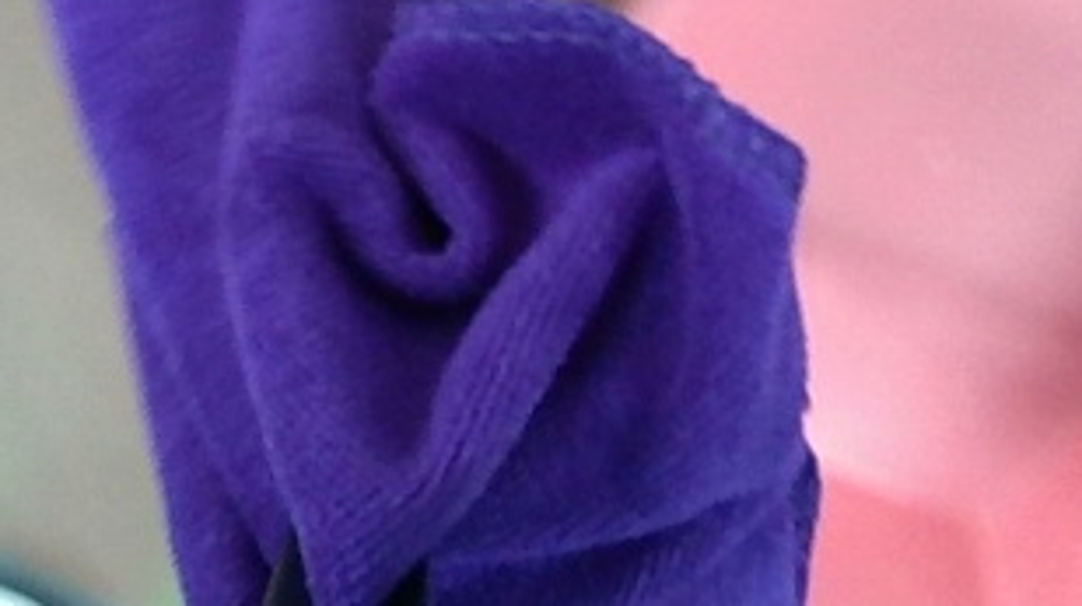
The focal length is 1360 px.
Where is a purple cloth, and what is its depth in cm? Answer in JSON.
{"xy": [449, 232], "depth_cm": 15.1}
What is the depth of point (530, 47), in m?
0.15
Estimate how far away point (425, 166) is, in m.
0.15
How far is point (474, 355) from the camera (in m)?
0.14
